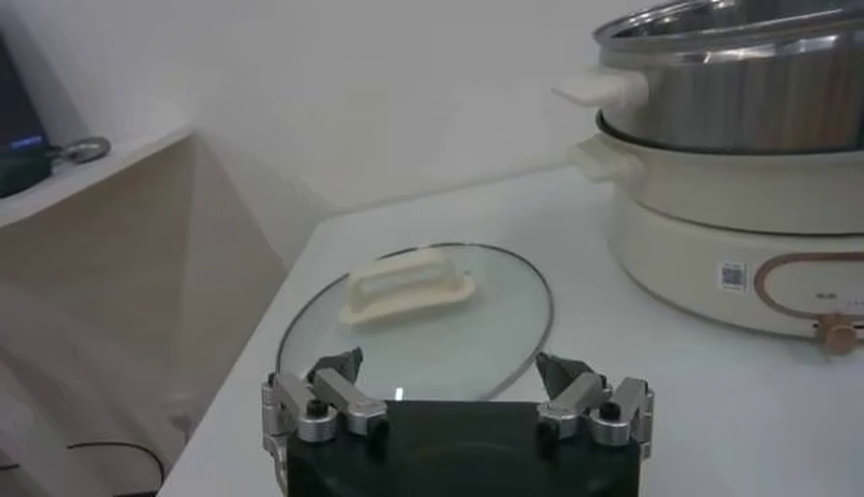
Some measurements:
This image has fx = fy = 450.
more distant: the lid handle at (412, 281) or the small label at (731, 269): the lid handle
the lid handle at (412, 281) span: 5 inches
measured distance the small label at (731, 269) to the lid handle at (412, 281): 10 inches
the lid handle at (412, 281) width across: 2 inches
